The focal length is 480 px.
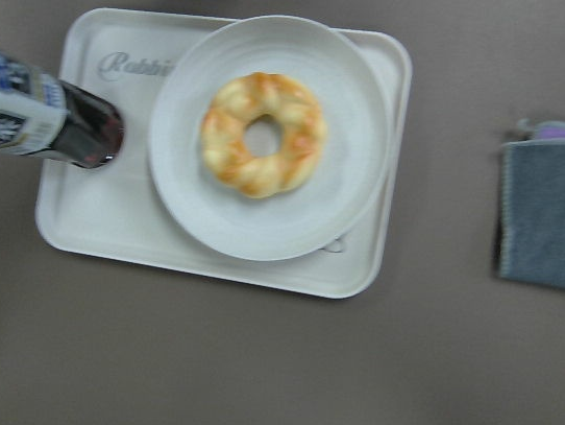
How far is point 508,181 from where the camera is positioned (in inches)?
15.20

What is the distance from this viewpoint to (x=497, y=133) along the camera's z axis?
388 mm

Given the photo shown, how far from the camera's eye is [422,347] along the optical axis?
39.4 cm

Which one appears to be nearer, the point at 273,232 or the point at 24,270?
the point at 273,232

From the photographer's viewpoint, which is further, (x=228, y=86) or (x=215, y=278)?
(x=215, y=278)

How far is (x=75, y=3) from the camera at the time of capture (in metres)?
0.439

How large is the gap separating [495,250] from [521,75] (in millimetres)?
141

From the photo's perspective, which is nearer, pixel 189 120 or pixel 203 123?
pixel 203 123

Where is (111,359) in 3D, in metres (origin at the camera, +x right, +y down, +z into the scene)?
(-0.153, 0.131, 0.429)

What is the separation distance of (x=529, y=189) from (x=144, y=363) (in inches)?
13.83

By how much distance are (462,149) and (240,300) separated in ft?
0.726

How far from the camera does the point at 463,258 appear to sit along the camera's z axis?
1.281ft

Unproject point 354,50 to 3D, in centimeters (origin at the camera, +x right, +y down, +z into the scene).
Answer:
(5.9, -13.1, 39.0)

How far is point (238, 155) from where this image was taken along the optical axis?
0.382 m

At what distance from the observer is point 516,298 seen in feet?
1.265

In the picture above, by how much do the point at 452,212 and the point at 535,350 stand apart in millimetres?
123

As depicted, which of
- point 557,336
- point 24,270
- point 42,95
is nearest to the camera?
point 42,95

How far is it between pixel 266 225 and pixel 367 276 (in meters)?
0.093

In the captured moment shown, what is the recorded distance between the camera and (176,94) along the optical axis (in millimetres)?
412

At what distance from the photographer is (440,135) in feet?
1.288

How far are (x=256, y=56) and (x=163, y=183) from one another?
134 mm

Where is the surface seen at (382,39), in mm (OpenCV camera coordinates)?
(81, -141, 390)

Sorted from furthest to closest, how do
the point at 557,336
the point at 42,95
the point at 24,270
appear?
the point at 24,270
the point at 557,336
the point at 42,95
